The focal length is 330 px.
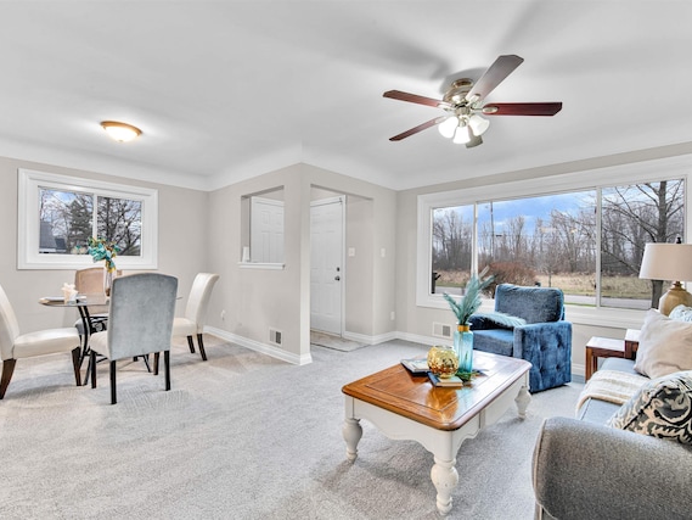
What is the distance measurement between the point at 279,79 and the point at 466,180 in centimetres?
276

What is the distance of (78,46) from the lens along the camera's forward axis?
6.80 feet

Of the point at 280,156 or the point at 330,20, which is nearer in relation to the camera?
the point at 330,20

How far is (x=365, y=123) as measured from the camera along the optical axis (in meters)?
3.07

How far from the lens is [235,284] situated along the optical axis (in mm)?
4682

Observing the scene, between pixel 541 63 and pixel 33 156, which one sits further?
pixel 33 156

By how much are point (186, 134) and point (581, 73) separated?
3.45 meters

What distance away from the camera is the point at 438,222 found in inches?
183

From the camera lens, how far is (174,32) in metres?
1.91

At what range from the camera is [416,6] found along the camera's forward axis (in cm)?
165

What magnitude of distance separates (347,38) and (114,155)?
3669 millimetres

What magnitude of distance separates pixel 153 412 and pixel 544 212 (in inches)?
166

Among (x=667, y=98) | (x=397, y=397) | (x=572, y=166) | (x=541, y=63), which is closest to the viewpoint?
(x=397, y=397)

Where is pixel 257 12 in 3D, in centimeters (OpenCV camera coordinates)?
(-45, -127, 173)

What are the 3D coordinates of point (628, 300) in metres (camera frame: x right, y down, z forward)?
(2.78, 0.39, 3.17)

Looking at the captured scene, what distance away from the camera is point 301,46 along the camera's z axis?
199cm

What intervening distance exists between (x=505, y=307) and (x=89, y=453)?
3531 mm

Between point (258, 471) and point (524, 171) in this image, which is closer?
point (258, 471)

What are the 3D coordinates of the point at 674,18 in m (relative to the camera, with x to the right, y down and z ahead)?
(1.67, -1.22, 1.63)

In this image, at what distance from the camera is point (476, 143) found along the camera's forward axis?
252 cm

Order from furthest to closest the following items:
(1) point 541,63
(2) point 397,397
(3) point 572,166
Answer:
(3) point 572,166 → (1) point 541,63 → (2) point 397,397

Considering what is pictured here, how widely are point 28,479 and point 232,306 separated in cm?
298

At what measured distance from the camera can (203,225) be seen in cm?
524
